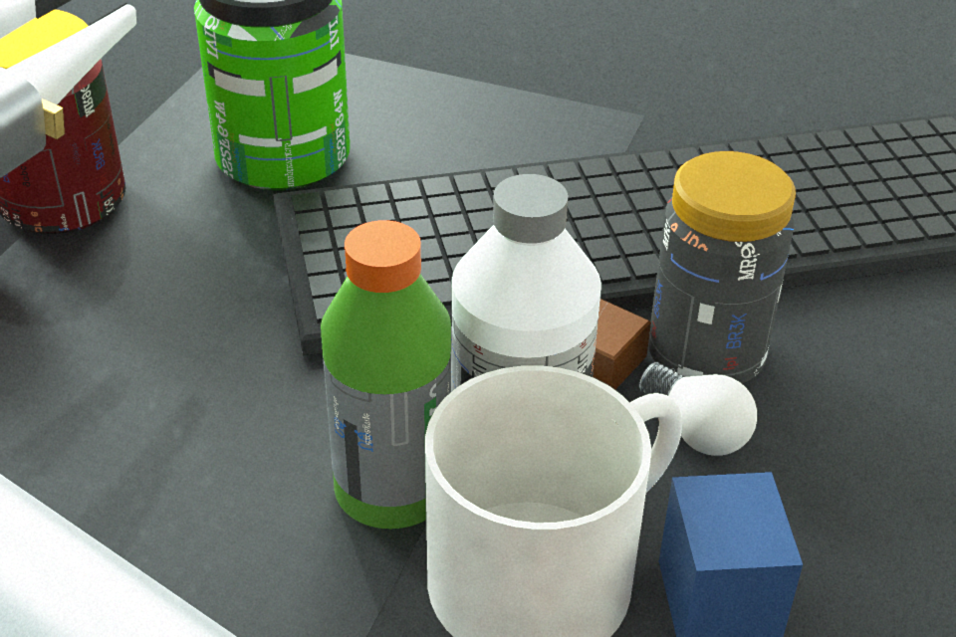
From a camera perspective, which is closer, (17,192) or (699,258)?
(699,258)

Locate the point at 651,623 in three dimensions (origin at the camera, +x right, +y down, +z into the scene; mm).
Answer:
(73, 128, 556)

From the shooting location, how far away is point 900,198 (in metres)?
0.766

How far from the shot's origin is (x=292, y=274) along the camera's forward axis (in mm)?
708

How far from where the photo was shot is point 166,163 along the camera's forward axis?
2.655 ft

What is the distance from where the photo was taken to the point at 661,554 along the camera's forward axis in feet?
1.885

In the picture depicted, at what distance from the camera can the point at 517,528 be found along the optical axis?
19.07 inches

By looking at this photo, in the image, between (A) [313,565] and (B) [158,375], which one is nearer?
(A) [313,565]

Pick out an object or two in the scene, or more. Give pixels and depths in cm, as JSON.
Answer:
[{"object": "mug", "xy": [539, 474], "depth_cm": 58.9}, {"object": "bulb", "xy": [706, 408], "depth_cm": 60.7}]

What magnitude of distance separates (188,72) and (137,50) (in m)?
0.049

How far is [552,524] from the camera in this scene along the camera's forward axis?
485 mm

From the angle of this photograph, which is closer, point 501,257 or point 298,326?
point 501,257

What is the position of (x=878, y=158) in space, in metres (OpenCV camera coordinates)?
(0.240, -0.096, 0.794)

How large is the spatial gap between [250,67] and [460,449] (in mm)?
283

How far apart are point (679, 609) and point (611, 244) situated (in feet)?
0.799

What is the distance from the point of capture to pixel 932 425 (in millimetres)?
648

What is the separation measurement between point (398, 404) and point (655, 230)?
251 mm

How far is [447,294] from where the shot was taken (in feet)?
2.270
